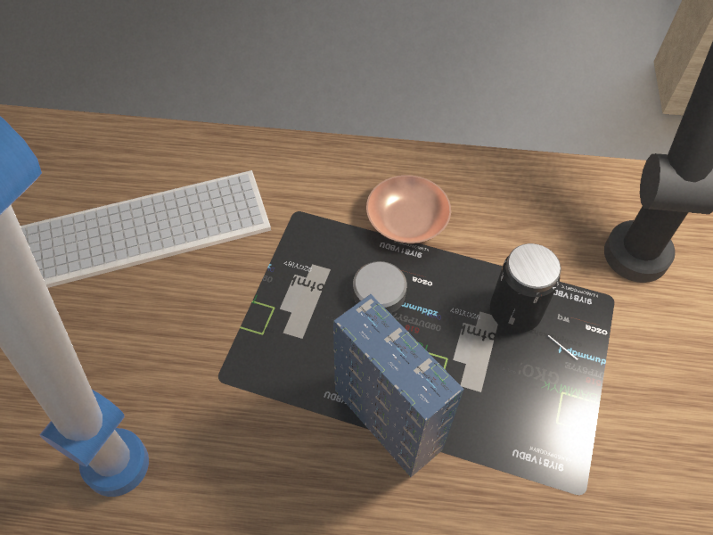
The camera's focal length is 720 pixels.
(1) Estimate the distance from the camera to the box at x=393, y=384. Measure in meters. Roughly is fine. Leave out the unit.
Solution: 0.8
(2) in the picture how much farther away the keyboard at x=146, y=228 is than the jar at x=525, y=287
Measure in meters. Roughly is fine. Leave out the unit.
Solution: 0.2
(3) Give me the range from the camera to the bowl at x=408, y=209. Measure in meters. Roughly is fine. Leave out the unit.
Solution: 1.3
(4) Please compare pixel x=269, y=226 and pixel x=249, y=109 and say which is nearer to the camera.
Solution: pixel x=269, y=226
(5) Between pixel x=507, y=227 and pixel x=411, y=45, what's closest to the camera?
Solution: pixel x=507, y=227
